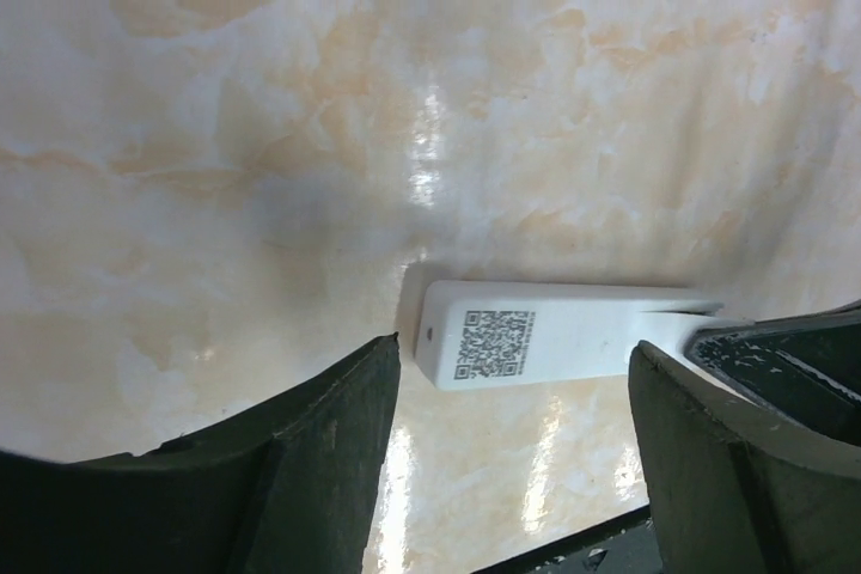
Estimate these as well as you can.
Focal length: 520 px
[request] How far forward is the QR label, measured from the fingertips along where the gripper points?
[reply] 2.3 centimetres
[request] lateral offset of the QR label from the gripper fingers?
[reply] 0.5 centimetres to the left
